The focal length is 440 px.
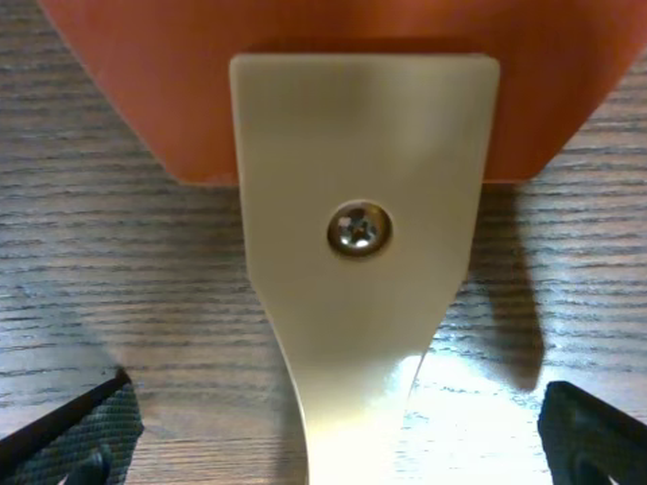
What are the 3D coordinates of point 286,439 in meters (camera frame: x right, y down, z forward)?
(-0.009, 0.048, 0.105)

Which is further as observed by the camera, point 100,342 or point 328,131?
point 100,342

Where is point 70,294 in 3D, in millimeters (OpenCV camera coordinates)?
(-49, 10, 87)

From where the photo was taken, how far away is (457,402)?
102 millimetres

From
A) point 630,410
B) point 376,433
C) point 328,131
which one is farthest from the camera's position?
point 630,410

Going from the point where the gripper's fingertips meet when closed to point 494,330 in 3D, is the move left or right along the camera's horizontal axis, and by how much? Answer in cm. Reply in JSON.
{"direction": "right", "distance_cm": 3.4}

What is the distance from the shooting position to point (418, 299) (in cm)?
7.0

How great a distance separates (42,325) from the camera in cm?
8.9

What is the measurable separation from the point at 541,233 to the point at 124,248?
7.9 centimetres

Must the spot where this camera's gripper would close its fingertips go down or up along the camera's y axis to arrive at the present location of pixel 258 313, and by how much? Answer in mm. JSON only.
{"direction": "up", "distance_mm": 20}

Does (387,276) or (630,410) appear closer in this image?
(387,276)

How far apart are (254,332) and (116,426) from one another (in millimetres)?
32

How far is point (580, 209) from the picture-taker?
0.08 m

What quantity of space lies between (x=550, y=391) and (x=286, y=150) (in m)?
0.07

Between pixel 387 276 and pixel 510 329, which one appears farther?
pixel 510 329

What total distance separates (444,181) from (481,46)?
0.02 meters

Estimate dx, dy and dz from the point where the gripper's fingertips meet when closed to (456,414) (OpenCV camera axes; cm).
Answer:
(3.0, 0.6, 0.8)

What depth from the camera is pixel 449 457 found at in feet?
0.36

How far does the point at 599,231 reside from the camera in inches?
3.27

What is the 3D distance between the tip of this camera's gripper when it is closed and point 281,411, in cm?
1.4

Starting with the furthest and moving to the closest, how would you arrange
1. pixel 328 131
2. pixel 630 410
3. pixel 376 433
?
pixel 630 410 > pixel 376 433 > pixel 328 131

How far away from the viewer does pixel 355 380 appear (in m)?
0.08

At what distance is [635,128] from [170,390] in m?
0.11

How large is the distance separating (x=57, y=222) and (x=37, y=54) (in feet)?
0.09

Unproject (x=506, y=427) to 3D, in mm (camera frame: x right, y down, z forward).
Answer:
(45, 46, 106)

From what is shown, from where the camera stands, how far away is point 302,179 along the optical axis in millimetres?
60

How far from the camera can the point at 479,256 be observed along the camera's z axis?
85 mm
